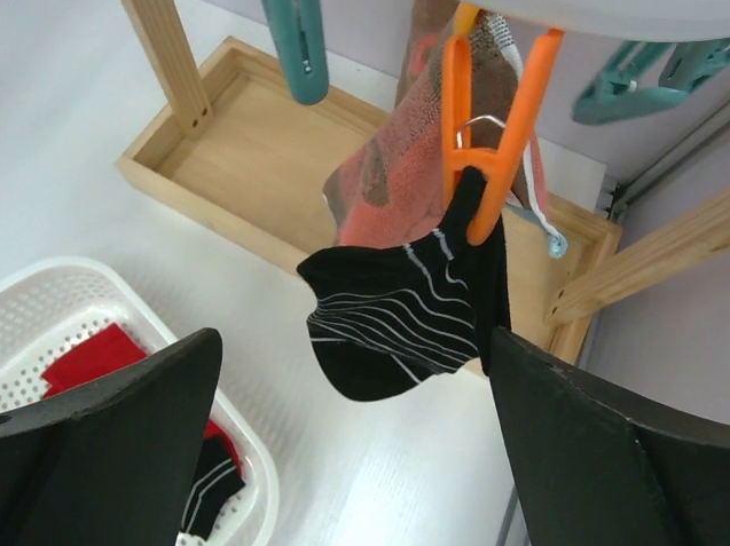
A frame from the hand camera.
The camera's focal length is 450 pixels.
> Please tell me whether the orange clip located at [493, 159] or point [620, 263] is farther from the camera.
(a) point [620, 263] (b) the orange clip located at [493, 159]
a
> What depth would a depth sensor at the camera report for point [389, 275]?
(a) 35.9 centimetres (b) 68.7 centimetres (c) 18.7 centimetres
c
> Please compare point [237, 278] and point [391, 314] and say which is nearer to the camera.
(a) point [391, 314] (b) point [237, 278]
a
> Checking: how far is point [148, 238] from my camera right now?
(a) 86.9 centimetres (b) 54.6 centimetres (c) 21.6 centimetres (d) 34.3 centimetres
b
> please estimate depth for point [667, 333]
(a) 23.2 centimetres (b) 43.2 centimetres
b
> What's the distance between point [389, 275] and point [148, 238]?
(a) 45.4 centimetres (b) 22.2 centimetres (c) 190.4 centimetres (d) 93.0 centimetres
a
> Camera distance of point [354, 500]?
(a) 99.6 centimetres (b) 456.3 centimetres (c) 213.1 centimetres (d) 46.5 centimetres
d
